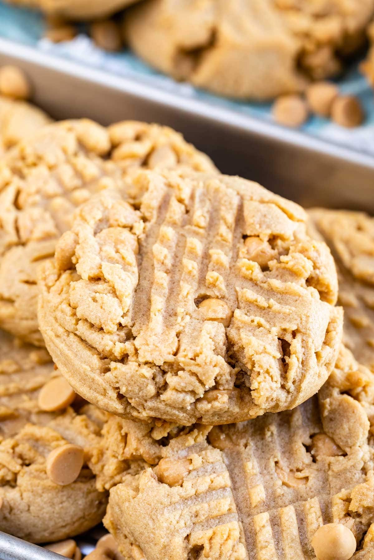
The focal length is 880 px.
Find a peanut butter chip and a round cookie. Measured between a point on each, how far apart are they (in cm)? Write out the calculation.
Peanut butter chip: pixel (64, 464), depth: about 22.9 cm
Round cookie: pixel (190, 300), depth: about 21.2 cm
Gap in the image plane: about 5.4 cm
Depth gap = 22.9 - 21.2 = 1.7 cm
Straight-line distance = sqrt(gap in the image plane^2 + depth gap^2) = sqrt(5.4^2 + 1.7^2) = 5.7 cm
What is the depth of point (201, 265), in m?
0.220
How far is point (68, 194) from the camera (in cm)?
26.2
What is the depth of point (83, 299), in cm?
21.1
